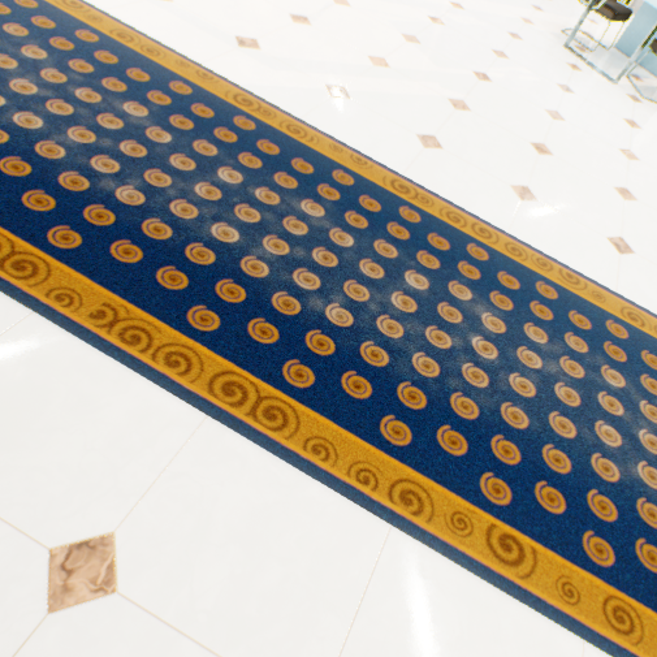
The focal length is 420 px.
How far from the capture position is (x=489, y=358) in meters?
1.92

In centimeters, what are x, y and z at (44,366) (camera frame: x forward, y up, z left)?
(149, -13, 97)

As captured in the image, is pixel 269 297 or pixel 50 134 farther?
pixel 50 134

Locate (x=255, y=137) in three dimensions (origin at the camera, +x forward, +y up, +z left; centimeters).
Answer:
(249, 110, 41)

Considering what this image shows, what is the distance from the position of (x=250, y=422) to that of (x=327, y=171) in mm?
1598

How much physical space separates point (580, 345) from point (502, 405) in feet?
2.26

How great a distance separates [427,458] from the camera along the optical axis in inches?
61.7

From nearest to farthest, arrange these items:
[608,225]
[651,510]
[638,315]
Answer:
[651,510] → [638,315] → [608,225]

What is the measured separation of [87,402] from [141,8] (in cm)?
297

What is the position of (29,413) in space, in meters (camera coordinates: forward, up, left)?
(1.39, -0.28, 0.95)

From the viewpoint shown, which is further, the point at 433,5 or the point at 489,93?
the point at 433,5

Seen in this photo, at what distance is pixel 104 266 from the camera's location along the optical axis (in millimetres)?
1766

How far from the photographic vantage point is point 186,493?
134 centimetres

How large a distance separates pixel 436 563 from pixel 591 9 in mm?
6456

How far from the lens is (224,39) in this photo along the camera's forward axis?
308 centimetres

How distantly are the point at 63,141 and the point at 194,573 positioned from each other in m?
2.04

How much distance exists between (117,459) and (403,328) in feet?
4.05

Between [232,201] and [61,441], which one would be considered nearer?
[61,441]

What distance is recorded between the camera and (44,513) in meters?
1.25

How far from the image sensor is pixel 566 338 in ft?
6.92

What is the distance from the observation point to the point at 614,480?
168 centimetres

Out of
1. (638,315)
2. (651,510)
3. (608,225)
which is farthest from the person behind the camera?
(608,225)

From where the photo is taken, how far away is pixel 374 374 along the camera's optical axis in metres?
1.74
